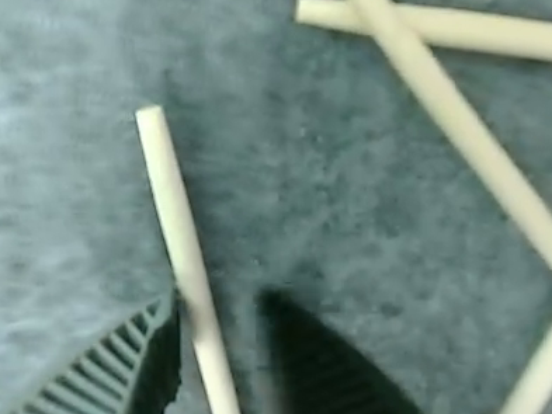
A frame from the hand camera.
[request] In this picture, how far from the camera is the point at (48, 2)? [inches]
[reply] 3.9
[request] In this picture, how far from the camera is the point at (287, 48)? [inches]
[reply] 4.0
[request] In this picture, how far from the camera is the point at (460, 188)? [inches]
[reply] 4.6
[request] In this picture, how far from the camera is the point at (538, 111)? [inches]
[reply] 4.3
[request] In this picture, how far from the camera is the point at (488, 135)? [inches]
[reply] 4.3
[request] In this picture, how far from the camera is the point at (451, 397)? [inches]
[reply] 5.6
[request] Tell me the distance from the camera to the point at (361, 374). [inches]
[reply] 4.0
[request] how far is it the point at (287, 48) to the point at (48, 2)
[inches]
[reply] 1.5
